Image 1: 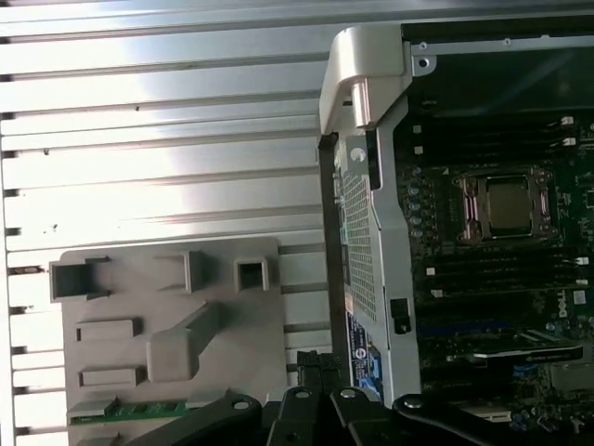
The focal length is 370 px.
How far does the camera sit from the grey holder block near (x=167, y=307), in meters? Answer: About 0.362 m.
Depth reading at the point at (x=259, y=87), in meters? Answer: 0.380 m, roughly.
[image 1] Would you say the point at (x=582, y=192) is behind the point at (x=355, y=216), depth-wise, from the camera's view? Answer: yep
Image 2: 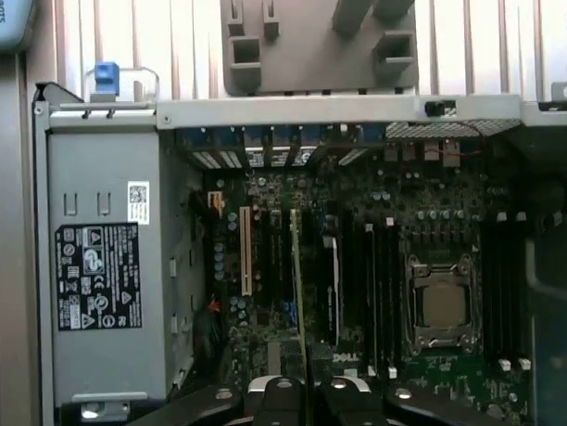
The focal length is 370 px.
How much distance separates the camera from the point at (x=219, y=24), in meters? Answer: Looks like 0.390 m.
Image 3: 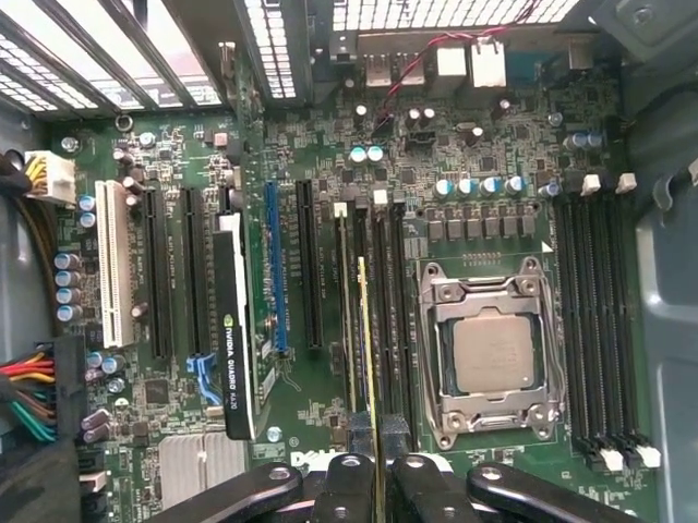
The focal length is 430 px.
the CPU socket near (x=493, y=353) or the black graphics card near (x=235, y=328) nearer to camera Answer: Should be the black graphics card.
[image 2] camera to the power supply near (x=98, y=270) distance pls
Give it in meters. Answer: About 0.218 m from the camera.
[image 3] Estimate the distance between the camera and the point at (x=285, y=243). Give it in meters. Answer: Its depth is about 0.238 m.
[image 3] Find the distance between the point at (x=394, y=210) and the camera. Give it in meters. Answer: About 0.229 m from the camera.
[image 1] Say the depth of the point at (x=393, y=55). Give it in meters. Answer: Roughly 0.211 m.
